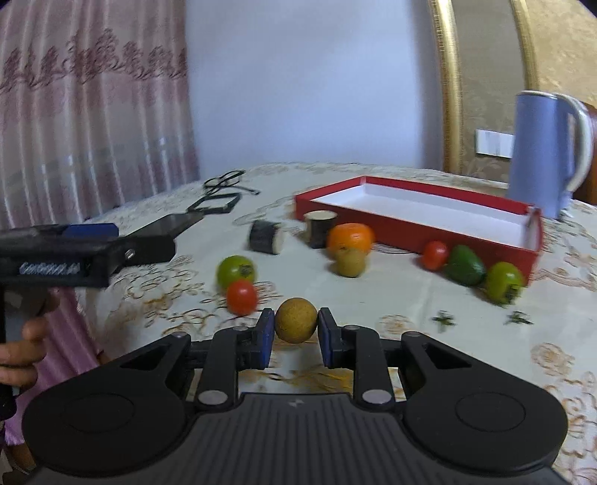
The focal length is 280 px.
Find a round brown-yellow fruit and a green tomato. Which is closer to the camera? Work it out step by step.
Round brown-yellow fruit: at (295, 315), depth ≈ 12.7 cm
Green tomato: at (235, 268), depth ≈ 22.2 cm
Depths: 12.7 < 22.2
Closer to the camera: round brown-yellow fruit
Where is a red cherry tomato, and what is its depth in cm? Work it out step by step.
Pixel: (241, 293)
Edge pixels: (226, 300), (257, 295)
Size in pixels = √((257 - 226)² + (300 - 295)²) = 31 px
True size ≈ 2.3 cm
Distance = focal length × true size / size in pixels = 280 × 2.3 / 31 = 20.8 cm
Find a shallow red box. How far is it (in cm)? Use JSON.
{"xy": [477, 226], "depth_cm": 32.1}
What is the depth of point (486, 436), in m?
0.036
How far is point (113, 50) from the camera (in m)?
0.765
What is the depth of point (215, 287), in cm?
24.7
